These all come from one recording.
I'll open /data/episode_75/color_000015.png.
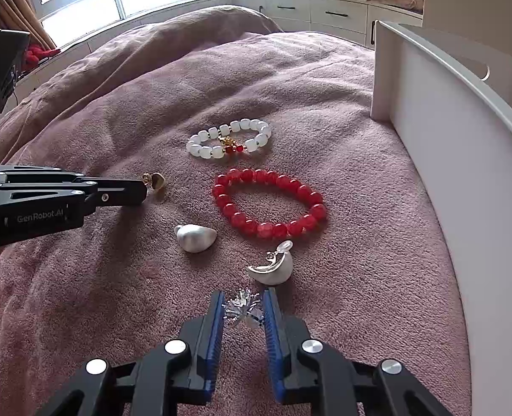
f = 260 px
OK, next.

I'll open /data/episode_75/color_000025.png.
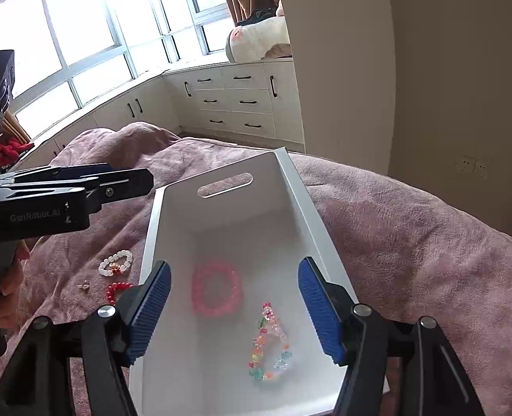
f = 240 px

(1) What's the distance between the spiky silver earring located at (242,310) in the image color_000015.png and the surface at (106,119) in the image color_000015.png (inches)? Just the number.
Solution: 10.7
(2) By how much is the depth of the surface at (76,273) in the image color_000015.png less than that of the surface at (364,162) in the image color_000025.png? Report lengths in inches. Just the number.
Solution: 29.2
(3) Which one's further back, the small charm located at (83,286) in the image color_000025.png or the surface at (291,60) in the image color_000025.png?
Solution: surface at (291,60) in the image color_000025.png
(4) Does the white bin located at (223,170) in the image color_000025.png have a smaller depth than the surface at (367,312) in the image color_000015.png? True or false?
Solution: False
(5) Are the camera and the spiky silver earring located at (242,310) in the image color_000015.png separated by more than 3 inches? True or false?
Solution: True
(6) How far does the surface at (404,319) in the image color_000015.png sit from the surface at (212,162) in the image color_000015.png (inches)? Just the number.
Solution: 6.9
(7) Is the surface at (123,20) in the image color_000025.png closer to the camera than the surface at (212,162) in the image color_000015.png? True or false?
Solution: False
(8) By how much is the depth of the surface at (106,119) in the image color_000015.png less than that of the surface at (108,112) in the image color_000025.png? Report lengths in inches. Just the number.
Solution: 48.8
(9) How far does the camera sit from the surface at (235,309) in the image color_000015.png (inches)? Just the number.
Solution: 4.8
